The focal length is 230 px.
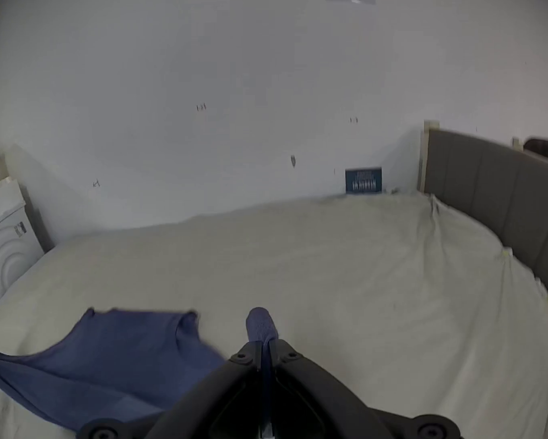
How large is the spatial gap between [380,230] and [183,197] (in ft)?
2.753

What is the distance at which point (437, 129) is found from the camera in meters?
0.697

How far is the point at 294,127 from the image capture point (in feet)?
2.969

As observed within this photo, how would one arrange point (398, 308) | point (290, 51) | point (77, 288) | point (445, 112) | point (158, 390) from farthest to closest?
point (445, 112) → point (290, 51) → point (77, 288) → point (398, 308) → point (158, 390)

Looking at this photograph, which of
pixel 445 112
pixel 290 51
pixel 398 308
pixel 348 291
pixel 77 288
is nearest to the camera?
pixel 398 308

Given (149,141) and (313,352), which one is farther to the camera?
(149,141)

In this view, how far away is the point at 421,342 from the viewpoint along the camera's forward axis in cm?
27.7

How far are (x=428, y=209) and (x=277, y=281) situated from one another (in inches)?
20.89

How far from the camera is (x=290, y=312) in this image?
1.276 feet

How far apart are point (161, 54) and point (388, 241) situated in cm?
108.6

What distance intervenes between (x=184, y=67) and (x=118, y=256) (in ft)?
2.582

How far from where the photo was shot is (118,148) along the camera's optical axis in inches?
34.96

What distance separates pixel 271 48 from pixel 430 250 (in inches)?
35.24

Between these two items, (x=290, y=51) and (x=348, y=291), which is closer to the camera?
(x=348, y=291)

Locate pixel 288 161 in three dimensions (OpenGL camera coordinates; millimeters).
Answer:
(62, 251, -964)

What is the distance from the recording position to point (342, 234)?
1.949 feet

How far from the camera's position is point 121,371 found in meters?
0.285

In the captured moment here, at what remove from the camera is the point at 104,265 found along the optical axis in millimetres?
649

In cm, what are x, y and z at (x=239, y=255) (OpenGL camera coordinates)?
(-9.0, -9.2, -58.4)

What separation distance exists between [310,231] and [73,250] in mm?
1106

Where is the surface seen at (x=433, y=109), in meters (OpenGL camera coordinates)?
(0.759, 0.548, -0.857)

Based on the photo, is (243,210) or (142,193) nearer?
(243,210)

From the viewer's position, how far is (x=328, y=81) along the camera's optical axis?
0.825m
